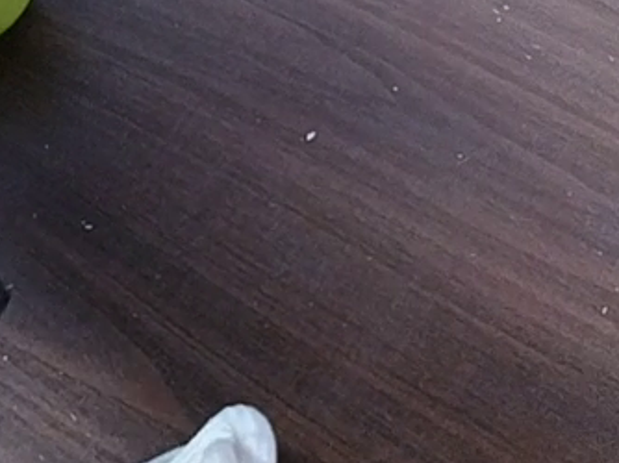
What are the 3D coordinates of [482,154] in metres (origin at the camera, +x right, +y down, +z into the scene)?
(0.084, -0.037, 0.297)

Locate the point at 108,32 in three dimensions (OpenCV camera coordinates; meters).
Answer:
(-0.112, -0.114, 0.331)

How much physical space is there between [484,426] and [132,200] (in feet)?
0.598

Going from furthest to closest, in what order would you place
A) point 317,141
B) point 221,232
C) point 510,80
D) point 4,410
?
1. point 510,80
2. point 317,141
3. point 221,232
4. point 4,410

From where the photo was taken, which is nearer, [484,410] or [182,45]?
[484,410]

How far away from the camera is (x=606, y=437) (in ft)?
0.770

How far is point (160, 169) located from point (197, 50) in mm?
77

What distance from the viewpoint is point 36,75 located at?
1.038 ft

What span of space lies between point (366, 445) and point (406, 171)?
0.414ft

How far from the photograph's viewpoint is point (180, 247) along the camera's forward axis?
270mm

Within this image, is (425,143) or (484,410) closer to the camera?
(484,410)

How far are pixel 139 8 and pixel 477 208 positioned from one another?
218 millimetres

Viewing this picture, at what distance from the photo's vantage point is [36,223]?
0.274 meters

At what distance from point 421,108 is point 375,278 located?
9.6 cm

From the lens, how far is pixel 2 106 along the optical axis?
0.306 metres

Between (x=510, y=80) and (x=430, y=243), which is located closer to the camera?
(x=430, y=243)

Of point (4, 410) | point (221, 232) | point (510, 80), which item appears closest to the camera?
point (4, 410)

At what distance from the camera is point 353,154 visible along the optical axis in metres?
0.295

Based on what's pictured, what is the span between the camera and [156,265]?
0.266 m

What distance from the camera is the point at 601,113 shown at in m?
0.313

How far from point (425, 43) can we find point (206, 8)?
124 mm

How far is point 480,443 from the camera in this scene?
23.4 cm

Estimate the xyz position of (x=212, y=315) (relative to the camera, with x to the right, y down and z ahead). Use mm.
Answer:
(-40, 35, 256)
